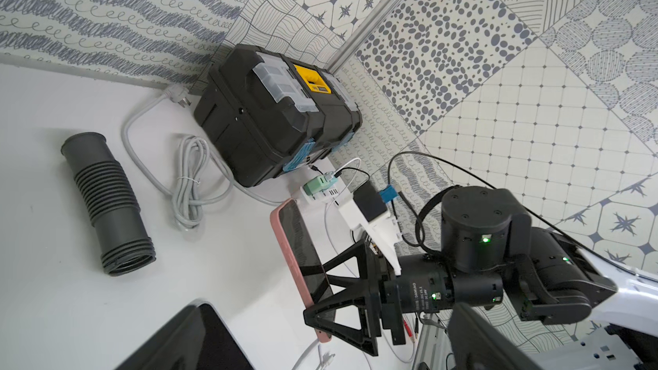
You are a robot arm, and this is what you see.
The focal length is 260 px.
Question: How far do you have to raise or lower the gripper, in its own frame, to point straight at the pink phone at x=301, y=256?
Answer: 4.5 inches down

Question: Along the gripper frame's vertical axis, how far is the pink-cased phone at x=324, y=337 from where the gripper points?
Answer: 7.6 inches down

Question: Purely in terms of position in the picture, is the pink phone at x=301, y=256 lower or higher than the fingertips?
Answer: higher

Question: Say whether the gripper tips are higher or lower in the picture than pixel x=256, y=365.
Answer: higher

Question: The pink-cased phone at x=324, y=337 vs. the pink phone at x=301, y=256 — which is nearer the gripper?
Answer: the pink phone

